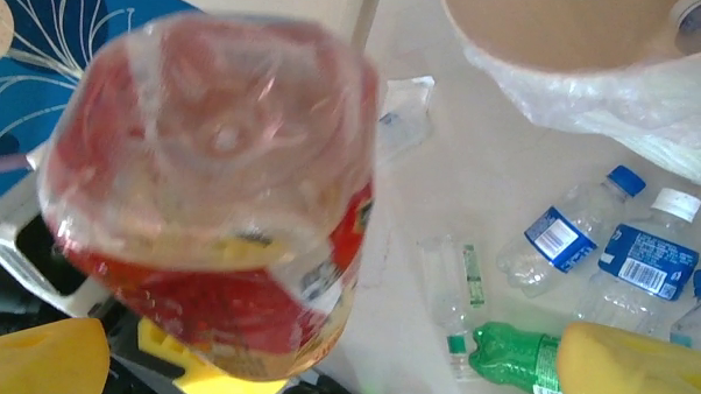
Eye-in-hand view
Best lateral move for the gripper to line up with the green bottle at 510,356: right.
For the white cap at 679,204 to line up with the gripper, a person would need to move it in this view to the left.
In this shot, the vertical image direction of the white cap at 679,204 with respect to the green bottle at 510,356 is up.
